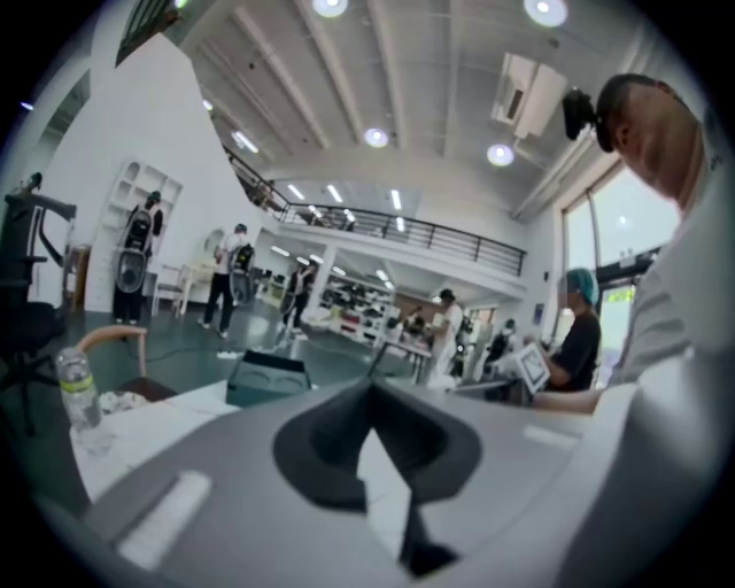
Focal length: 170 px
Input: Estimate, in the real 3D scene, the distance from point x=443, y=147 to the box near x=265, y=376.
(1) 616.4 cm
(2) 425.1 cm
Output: (1) 616.4 cm
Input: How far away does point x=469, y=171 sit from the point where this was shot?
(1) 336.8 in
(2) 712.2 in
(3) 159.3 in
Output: (3) 159.3 in
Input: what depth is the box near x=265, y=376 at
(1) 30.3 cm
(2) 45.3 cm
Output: (2) 45.3 cm
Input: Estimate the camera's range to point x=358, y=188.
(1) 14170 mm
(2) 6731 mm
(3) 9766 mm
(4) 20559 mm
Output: (2) 6731 mm
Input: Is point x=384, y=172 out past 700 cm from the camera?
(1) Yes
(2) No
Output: (2) No
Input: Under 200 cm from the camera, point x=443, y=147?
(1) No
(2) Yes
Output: (1) No
